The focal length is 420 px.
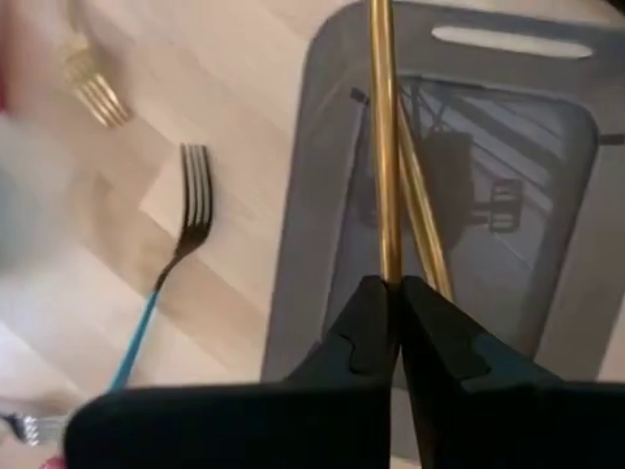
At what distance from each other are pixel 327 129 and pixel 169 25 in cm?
10.9

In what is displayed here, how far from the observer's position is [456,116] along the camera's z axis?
212mm

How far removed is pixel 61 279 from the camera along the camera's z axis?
0.982 feet

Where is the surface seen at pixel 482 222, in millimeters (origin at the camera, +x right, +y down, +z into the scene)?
(90, -7, 217)

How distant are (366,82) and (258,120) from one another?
6.4 centimetres

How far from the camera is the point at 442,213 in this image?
0.222 metres

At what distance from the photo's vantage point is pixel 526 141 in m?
0.205

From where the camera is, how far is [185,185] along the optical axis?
0.839ft

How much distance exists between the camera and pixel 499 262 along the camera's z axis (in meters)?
0.219

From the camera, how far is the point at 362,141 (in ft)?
0.747

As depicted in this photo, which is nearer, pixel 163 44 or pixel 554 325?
pixel 554 325

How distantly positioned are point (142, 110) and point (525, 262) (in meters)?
0.236

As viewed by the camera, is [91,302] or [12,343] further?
[12,343]

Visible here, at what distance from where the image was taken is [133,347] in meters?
0.290

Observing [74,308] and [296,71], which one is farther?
[74,308]

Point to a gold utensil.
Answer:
(380,155)

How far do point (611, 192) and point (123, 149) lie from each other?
27.5 cm

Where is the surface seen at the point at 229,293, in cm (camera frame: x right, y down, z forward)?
(-5.0, 3.6, 26.6)
